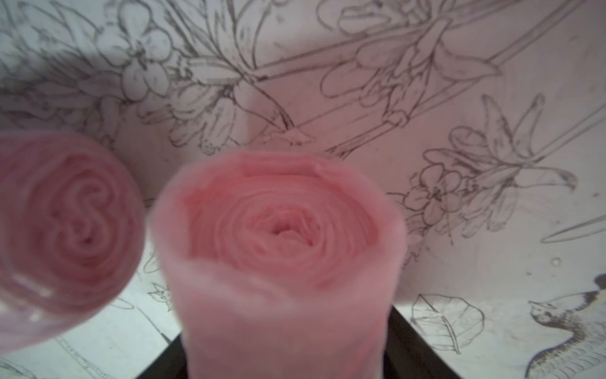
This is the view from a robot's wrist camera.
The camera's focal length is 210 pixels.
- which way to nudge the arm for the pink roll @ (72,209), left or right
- left
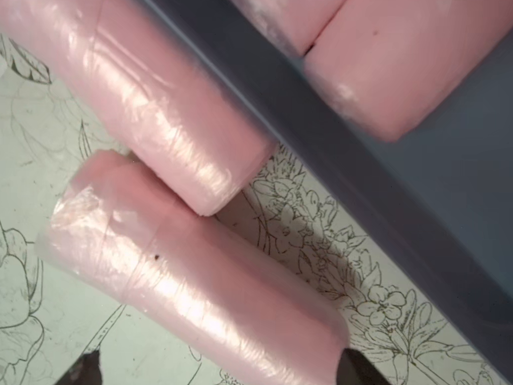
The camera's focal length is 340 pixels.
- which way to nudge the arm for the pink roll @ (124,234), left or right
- left
